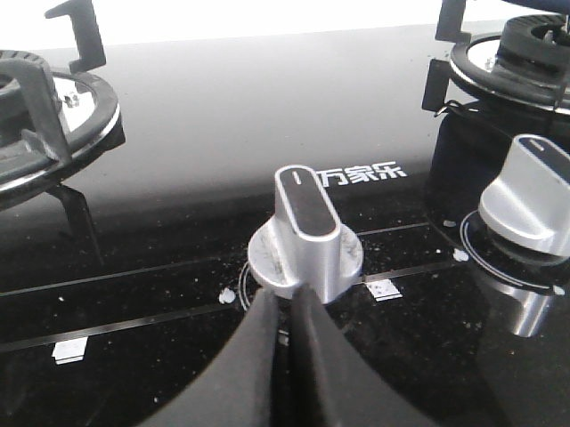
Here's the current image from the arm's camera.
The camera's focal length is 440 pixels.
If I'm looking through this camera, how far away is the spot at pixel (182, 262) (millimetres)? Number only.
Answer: 181
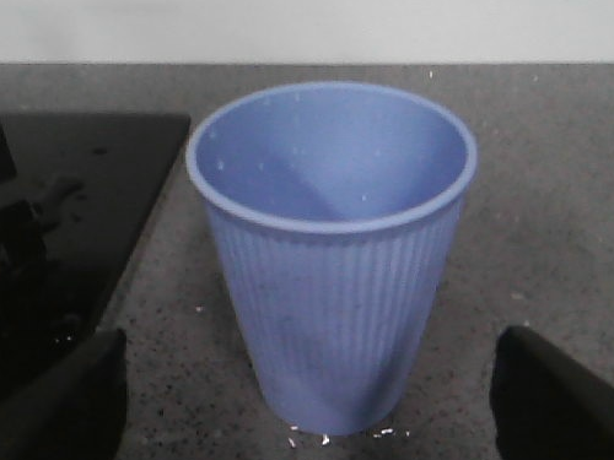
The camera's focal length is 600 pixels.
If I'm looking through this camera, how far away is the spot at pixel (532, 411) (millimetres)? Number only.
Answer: 97
